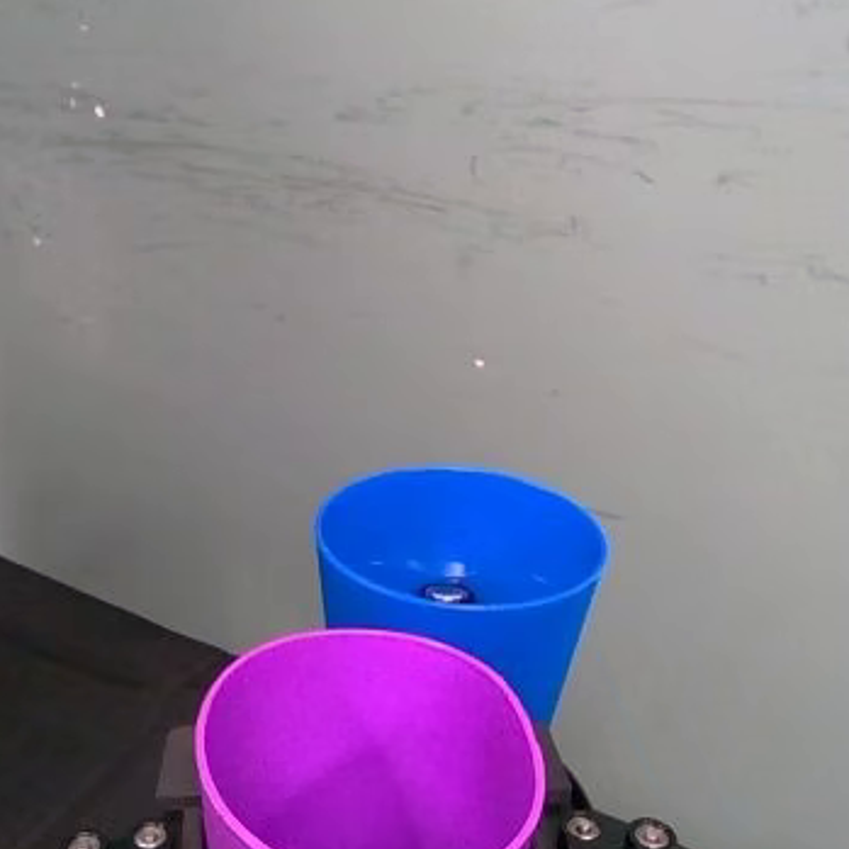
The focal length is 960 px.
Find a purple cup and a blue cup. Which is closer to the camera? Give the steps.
Purple cup: pixel (368, 757), depth ≈ 15.3 cm
Blue cup: pixel (470, 558), depth ≈ 23.7 cm
Comparison: 15.3 < 23.7
Closer to the camera: purple cup
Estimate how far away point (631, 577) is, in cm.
65.4
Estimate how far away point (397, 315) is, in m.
0.669
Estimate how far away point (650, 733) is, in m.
0.701
